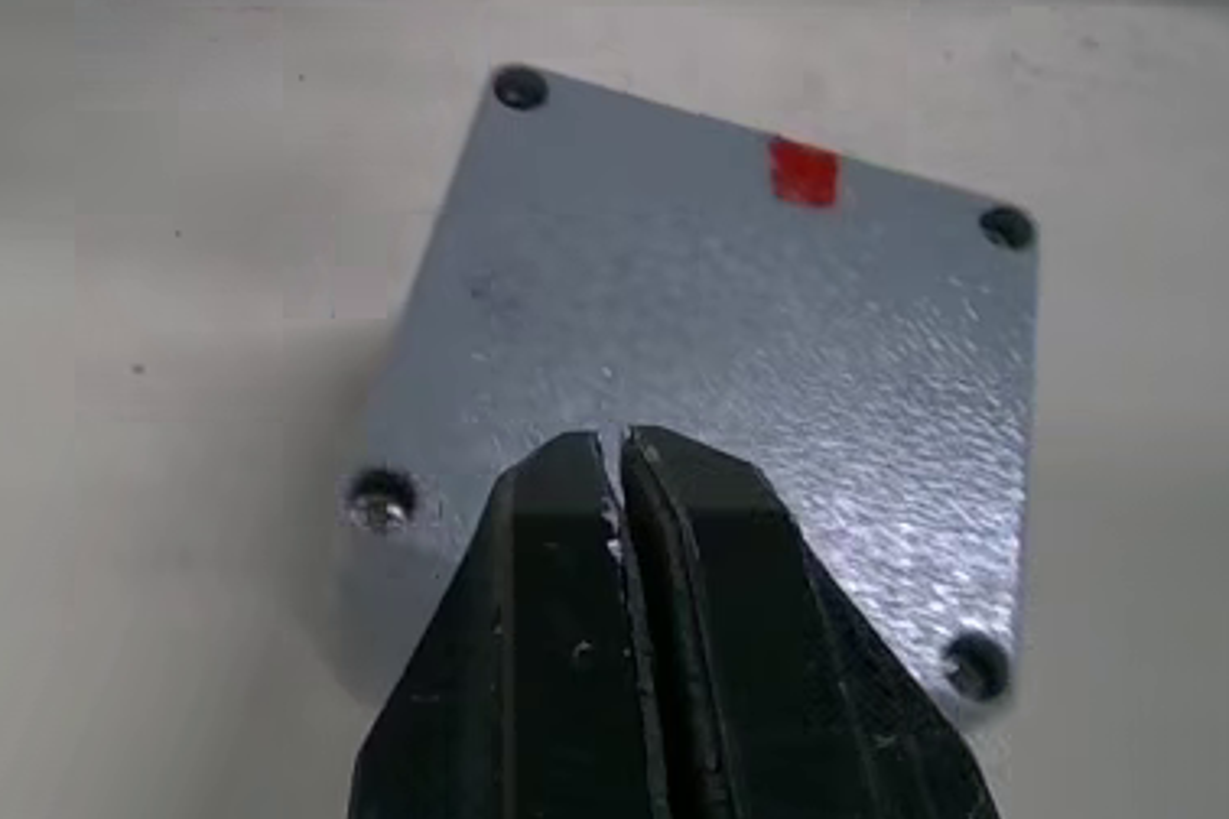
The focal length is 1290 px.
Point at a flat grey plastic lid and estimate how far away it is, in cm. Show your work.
Position in the image: (752, 323)
Edges: (392, 350), (1027, 430)
Apparent span = sqrt((1027 - 392)^2 + (430 - 350)^2) = 640 px
Physical span ≈ 7.6 cm
Distance from the camera = focal length * physical span / apparent span = 1290 * 7.6 / 640 = 15.3 cm
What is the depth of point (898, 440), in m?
0.149
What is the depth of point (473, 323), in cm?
14.9
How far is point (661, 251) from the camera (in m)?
0.158
